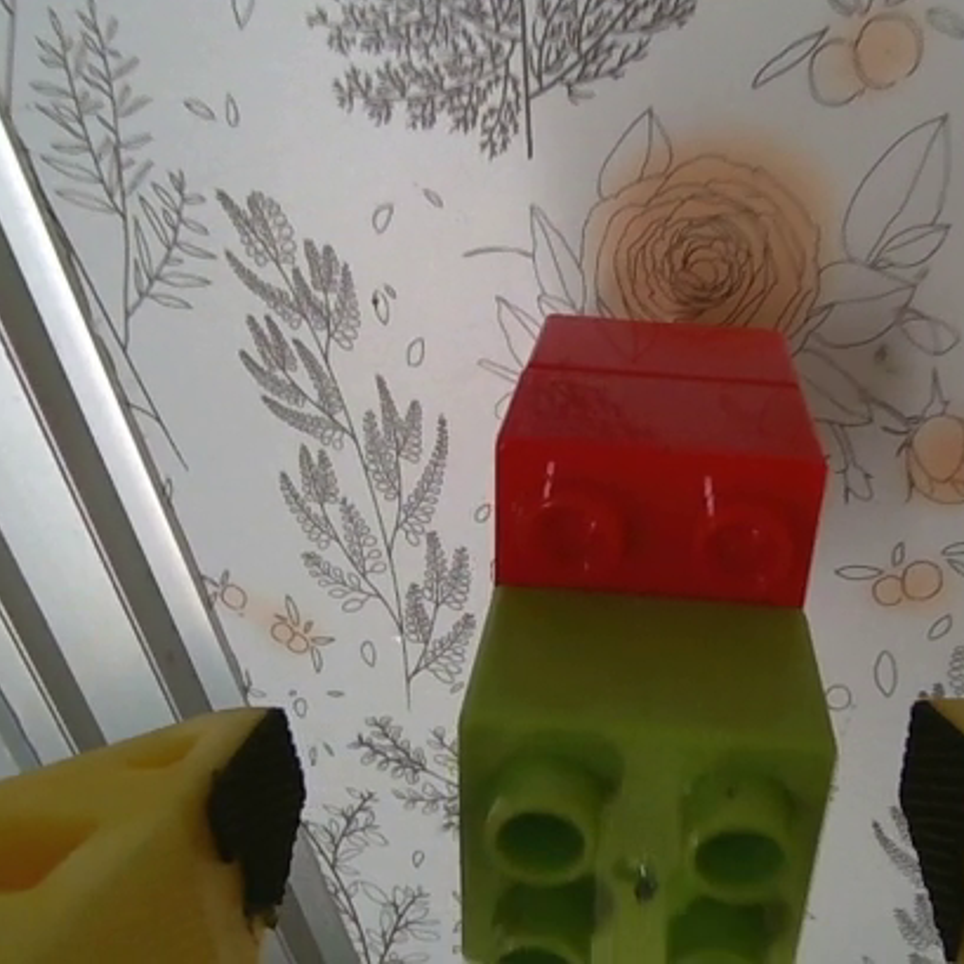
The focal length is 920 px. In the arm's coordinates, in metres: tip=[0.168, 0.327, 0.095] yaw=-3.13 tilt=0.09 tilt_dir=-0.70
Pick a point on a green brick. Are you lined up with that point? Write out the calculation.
Green brick: at (646, 776)
Going straight down, the gripper lands at: (603, 748)
Gap right in the picture ≈ 0.004 m
Gap up in the picture ≈ 0.006 m (measured parallel to the ground, though from here the point appears below the landing spot)
Picture right, in the arm's axes = (cos(yaw), sin(yaw)) = (cos(-3.13), sin(-3.13)) = (-1.000, -0.012)
Picture up, in the arm's axes = (-sin(yaw), cos(yaw)) = (0.012, -1.000)
Move = gap right · picture right + gap up · picture up = 0.004 · (-1.000, -0.012) + 0.006 · (0.012, -1.000) = (-0.004, -0.006) m
Target = tip + move = (0.168, 0.327) + (-0.004, -0.006) = (0.164, 0.321) m
Length of the move = √((-0.004)² + (-0.006)²) = 0.007 m
Lined up (within 0.02 m)? 0.007 < 0.02, so yes
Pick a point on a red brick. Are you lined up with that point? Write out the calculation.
Red brick: at (656, 451)
Going straight down, the gripper lands at: (603, 748)
Gap right in the picture ≈ 0.004 m
Gap up in the picture ≈ 0.029 m
Picture right, in the arm's axes = (cos(yaw), sin(yaw)) = (cos(-3.13), sin(-3.13)) = (-1.000, -0.012)
Picture up, in the arm's axes = (-sin(yaw), cos(yaw)) = (0.012, -1.000)
Move = gap right · picture right + gap up · picture up = 0.004 · (-1.000, -0.012) + 0.029 · (0.012, -1.000) = (-0.004, -0.029) m
Target = tip + move = (0.168, 0.327) + (-0.004, -0.029) = (0.164, 0.298) m
Length of the move = √((-0.004)² + (-0.029)²) = 0.029 m
Lined up (within 0.02 m)? 0.029 ≥ 0.02, so no
